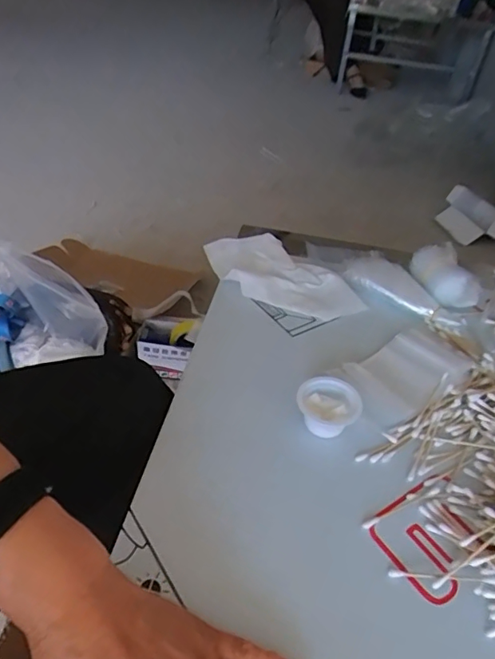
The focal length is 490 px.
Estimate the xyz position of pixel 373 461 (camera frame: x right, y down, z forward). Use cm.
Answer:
(10.4, 10.9, 40.8)

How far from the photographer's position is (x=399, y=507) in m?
0.380

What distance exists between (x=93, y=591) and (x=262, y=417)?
20.5 centimetres

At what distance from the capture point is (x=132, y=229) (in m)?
1.702

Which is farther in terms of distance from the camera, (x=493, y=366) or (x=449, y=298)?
(x=449, y=298)

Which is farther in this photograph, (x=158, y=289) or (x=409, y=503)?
(x=158, y=289)

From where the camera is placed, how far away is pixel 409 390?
1.501ft

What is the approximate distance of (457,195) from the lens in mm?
1764

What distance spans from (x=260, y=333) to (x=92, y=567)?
11.92 inches

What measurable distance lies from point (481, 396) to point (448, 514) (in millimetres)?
125

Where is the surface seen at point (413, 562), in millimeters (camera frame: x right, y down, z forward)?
(118, 165, 352)

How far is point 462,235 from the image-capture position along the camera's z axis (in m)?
1.671

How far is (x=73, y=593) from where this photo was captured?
9.93 inches

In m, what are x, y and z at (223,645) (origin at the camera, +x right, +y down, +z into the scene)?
(-0.014, 0.182, 0.285)

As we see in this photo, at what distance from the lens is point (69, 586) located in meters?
0.253

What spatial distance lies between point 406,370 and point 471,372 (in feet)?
0.217

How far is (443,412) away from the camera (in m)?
0.445

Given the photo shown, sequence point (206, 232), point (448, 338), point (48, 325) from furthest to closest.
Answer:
point (206, 232)
point (48, 325)
point (448, 338)

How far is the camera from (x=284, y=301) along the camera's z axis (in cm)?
55.5

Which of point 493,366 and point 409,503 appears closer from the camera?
point 409,503

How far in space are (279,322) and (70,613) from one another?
0.350 metres

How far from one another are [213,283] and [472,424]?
947 mm

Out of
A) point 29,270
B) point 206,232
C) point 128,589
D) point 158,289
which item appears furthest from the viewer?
point 206,232
